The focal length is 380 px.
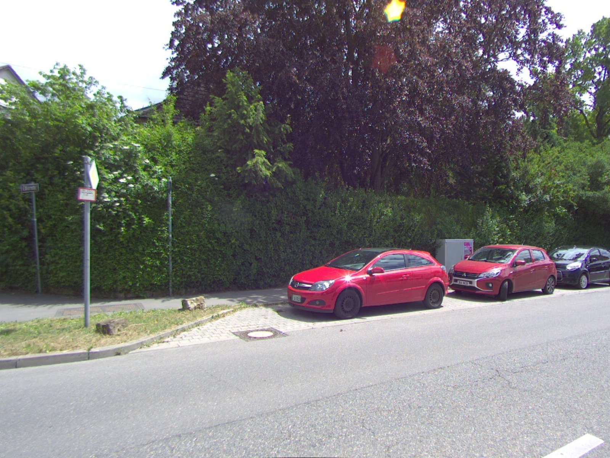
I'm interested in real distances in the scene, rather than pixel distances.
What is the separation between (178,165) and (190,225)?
1703mm

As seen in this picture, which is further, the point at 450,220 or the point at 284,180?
the point at 450,220

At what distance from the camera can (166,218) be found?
10064mm

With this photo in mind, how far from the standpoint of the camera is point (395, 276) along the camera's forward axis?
847 cm

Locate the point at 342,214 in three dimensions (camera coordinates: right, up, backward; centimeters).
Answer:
(132, 48, -1313)

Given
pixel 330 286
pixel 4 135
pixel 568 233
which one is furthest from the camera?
pixel 568 233

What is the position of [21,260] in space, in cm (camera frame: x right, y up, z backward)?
(-769, -83, -1025)

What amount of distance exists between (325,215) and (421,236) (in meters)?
4.50

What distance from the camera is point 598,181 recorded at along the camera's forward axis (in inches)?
808

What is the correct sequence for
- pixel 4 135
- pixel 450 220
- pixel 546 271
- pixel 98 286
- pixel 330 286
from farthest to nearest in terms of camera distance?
pixel 450 220
pixel 546 271
pixel 4 135
pixel 98 286
pixel 330 286

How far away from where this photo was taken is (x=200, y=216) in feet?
34.5

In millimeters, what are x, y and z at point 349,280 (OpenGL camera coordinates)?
(924, -1039, -7862)

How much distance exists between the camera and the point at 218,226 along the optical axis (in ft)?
35.0

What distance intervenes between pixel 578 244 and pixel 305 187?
17.8 m

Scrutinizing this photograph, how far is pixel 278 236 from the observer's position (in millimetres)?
11702

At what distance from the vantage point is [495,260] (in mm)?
10700

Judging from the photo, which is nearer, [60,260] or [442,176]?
[60,260]

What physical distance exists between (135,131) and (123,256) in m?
3.53

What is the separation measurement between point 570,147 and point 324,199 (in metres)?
18.6

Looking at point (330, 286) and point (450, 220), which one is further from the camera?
point (450, 220)

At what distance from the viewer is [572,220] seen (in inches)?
807

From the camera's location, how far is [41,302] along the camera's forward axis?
8383 mm

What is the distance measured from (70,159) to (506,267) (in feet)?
40.5
